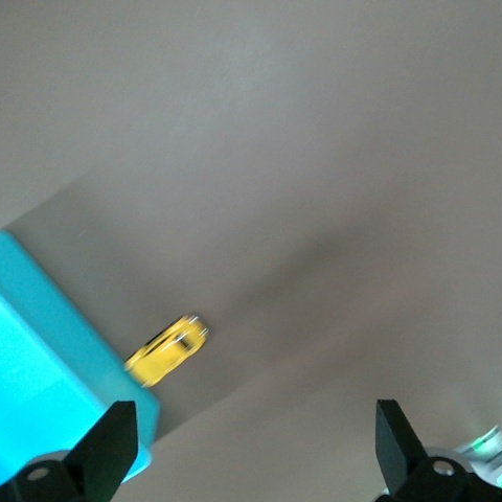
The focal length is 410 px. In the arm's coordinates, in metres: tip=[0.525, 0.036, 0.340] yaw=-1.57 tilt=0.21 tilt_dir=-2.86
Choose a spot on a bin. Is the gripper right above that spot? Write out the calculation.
Bin: pixel (29, 314)
Going straight down, the gripper lands at: (258, 226)
Error right in the picture ≈ -0.238 m
Error up in the picture ≈ -0.065 m
Picture right, in the arm's axes = (cos(yaw), sin(yaw)) = (cos(-1.57), sin(-1.57)) = (0.001, -1.000)
Picture up, in the arm's axes = (-sin(yaw), cos(yaw)) = (1.000, 0.001)
Move = error right × picture right + error up × picture up = -0.238 × (0.001, -1.000) + (-0.065) × (1.000, 0.001) = (-0.065, 0.238) m
Goal = tip + move = (0.525, 0.036) + (-0.065, 0.238) = (0.460, 0.274) m
Length of the move = √((-0.065)² + 0.238²) = 0.247 m
Lined up (within 0.02 m)? 0.247 ≥ 0.02, so no
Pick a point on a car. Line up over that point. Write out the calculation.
Car: pixel (167, 350)
Going straight down, the gripper lands at: (258, 226)
Error right in the picture ≈ -0.120 m
Error up in the picture ≈ -0.152 m
Picture right, in the arm's axes = (cos(yaw), sin(yaw)) = (cos(-1.57), sin(-1.57)) = (0.001, -1.000)
Picture up, in the arm's axes = (-sin(yaw), cos(yaw)) = (1.000, 0.001)
Move = error right × picture right + error up × picture up = -0.120 × (0.001, -1.000) + (-0.152) × (1.000, 0.001) = (-0.152, 0.120) m
Goal = tip + move = (0.525, 0.036) + (-0.152, 0.120) = (0.373, 0.156) m
Length of the move = √((-0.152)² + 0.120²) = 0.194 m
Lined up before moving (within 0.02 m)? 0.194 ≥ 0.02, so no
